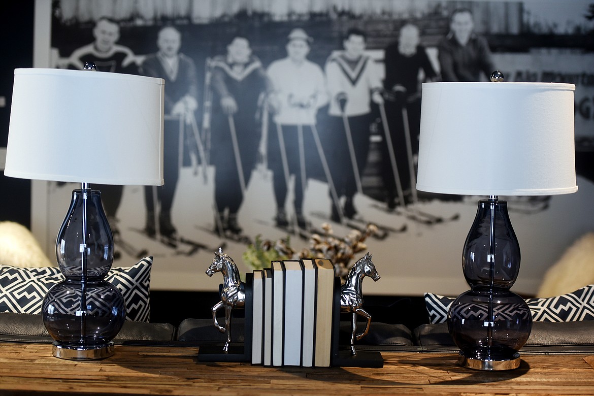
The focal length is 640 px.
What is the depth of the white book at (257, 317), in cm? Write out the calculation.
Edges: (258, 270), (256, 363)
True size ≈ 20.7 cm
Size in pixels = √((258 − 256)² + (363 − 270)²) = 93 px
Distance from the camera = focal length × true size ÷ size in pixels = 640 × 20.7 ÷ 93 = 142.5 cm
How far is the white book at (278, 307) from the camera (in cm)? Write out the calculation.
Edges: (277, 261), (277, 366)
True size ≈ 23.1 cm
Size in pixels = 366 − 261 = 105 px
Distance from the camera = focal length × true size ÷ size in pixels = 640 × 23.1 ÷ 105 = 140.8 cm
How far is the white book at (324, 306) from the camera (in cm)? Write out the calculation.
Edges: (324, 259), (324, 366)
True size ≈ 23.9 cm
Size in pixels = 366 − 259 = 107 px
Distance from the camera = focal length × true size ÷ size in pixels = 640 × 23.9 ÷ 107 = 143.0 cm
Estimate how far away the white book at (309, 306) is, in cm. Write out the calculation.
Edges: (308, 259), (308, 366)
True size ≈ 23.8 cm
Size in pixels = 366 − 259 = 107 px
Distance from the camera = focal length × true size ÷ size in pixels = 640 × 23.8 ÷ 107 = 142.4 cm
